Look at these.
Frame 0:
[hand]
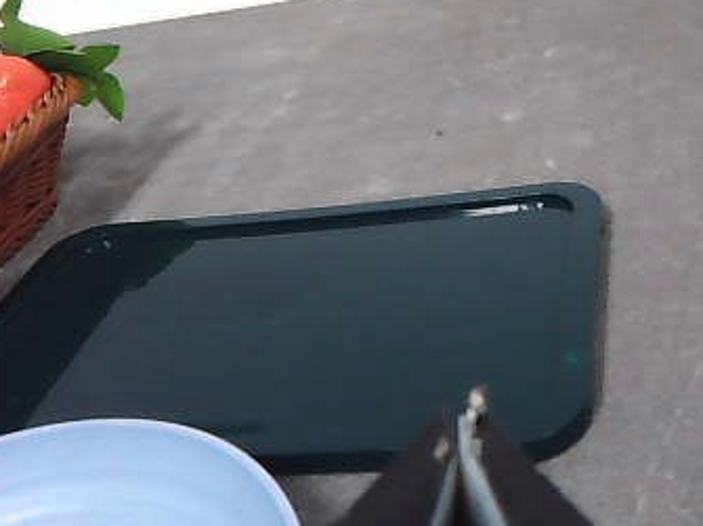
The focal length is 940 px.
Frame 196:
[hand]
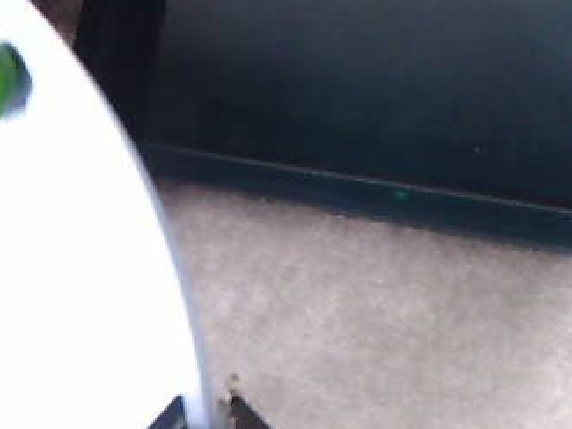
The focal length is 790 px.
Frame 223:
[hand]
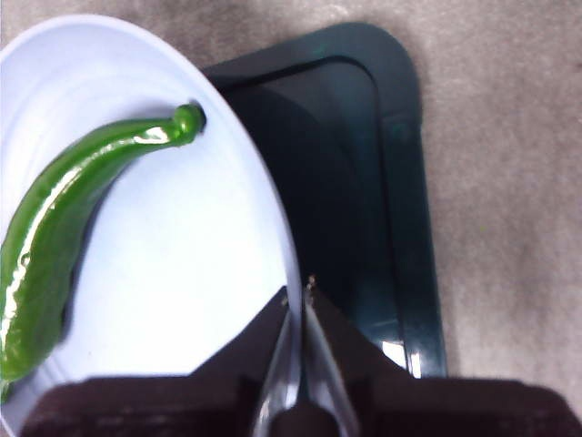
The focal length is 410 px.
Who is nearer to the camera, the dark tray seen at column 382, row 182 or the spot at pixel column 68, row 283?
Looks like the dark tray seen at column 382, row 182.
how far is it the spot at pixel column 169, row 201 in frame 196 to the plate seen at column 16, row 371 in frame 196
The distance is about 4.8 inches.
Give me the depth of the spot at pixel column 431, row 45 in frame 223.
I'd estimate 5.3 inches.
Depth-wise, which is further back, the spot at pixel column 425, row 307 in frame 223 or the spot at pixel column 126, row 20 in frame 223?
The spot at pixel column 126, row 20 in frame 223, by depth.
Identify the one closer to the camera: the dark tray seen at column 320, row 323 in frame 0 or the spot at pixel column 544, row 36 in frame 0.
Closer: the dark tray seen at column 320, row 323 in frame 0
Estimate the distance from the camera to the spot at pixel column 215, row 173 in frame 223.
Roughly 5.9 inches.
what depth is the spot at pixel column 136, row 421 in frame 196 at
Approximately 5.6 inches.
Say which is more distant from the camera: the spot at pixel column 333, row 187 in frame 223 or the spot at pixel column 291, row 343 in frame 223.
The spot at pixel column 333, row 187 in frame 223.
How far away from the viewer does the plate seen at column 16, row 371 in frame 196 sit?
Roughly 6.2 inches from the viewpoint.
